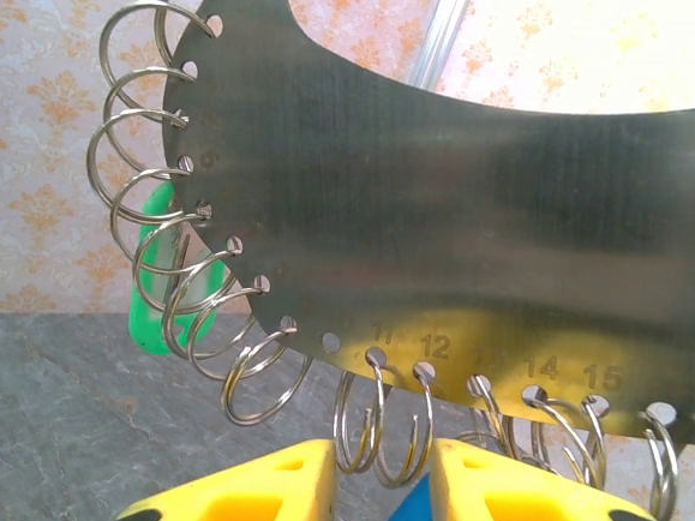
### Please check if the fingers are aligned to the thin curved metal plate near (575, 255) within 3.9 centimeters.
nope

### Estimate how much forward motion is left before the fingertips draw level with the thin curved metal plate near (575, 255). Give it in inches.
~0.5 inches

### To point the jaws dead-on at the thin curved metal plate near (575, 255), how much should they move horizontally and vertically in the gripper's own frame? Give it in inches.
1.4 inches to the right, 1.5 inches up

